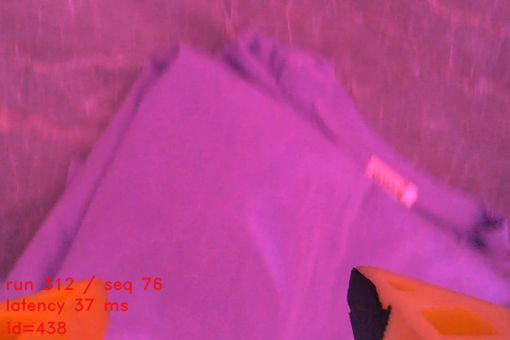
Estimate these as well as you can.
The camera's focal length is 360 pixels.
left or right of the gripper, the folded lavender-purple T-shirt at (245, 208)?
It's right for the folded lavender-purple T-shirt at (245, 208).
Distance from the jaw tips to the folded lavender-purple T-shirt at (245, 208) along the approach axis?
That'd be 10.6 cm.
